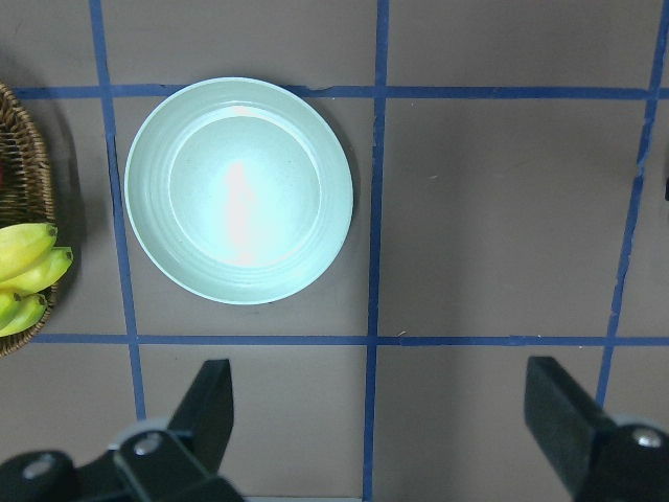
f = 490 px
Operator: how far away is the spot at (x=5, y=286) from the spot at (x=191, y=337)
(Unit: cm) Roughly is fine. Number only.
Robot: 17
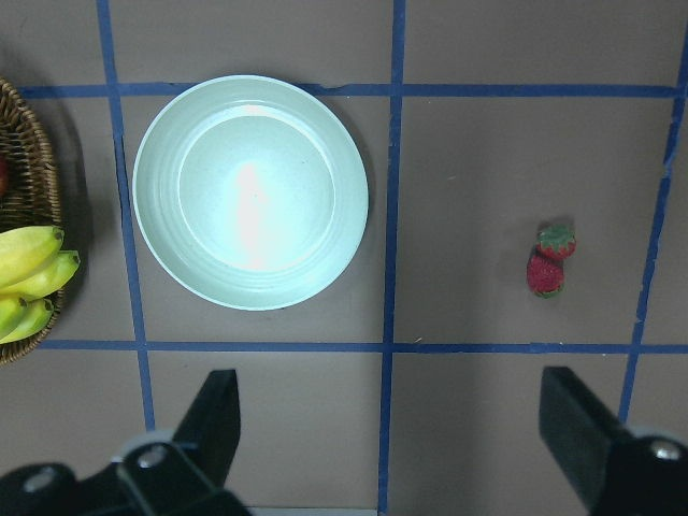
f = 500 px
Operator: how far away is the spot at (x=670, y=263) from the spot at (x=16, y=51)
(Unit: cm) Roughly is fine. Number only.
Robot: 60
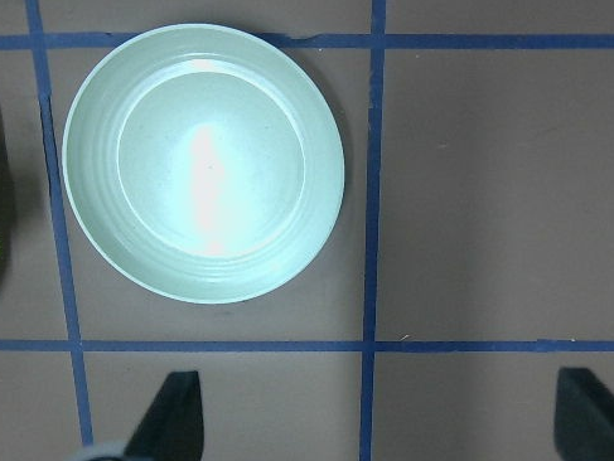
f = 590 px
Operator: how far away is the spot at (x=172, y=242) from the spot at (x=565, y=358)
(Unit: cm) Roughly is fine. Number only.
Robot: 33
